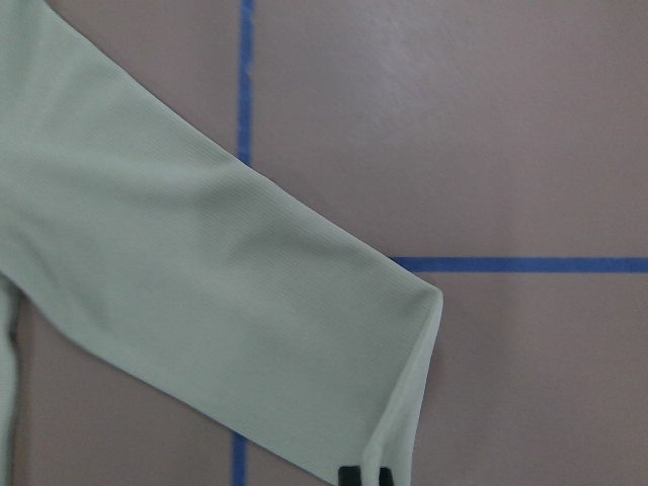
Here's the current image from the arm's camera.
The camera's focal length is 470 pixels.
Question: Judge whether pixel [208, 291] lies more than 100mm away from the camera. True or false?
Answer: true

Question: What's the z-distance of pixel [454, 260] from the camera, in mm? Number only.
Answer: 306

Question: depth of pixel [371, 26]
Measure in mm. Number only.
Answer: 328

Question: Give the depth of pixel [567, 21] relative to the camera. Measure in mm. Number only.
Answer: 320

Question: Work out how far pixel [198, 437] is from the camera's viewpoint. Measure in mm. Number only.
Answer: 305

Question: Tell me the distance between the camera and pixel [192, 405]. Measure in mm. Number only.
Answer: 307

Question: How much distance separates the camera from pixel [516, 149], in mm? Number only.
Answer: 312

Question: Kindly provide the distance between pixel [208, 291] and pixel [371, 26]. Measure in mm. Number only.
Answer: 215

